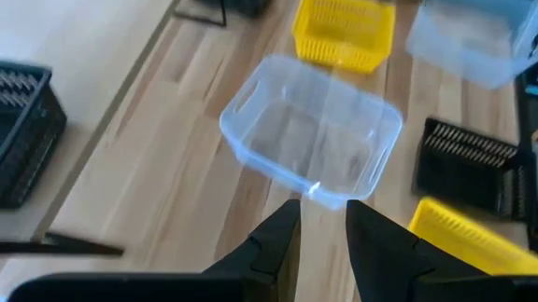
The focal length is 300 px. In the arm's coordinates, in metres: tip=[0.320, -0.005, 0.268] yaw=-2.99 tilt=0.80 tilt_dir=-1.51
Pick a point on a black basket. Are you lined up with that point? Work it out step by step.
Black basket: at (32, 114)
Spot straight below the gripper: (289, 280)
Error right in the image ≈ -0.194 m
Error up in the image ≈ 0.093 m
Image right, in the arm's axes = (cos(yaw), sin(yaw)) = (cos(-2.99), sin(-2.99)) = (-0.989, -0.151)
Image up, in the arm's axes = (-sin(yaw), cos(yaw)) = (0.151, -0.989)
Move = error right · image right + error up · image up = -0.194 · (-0.989, -0.151) + 0.093 · (0.151, -0.989) = (0.206, -0.063) m
Goal = tip + move = (0.320, -0.005) + (0.206, -0.063) = (0.526, -0.068) m
Distance to move = √(0.206² + (-0.063)²) = 0.215 m
Lined up (within 0.02 m)? 0.215 ≥ 0.02, so no
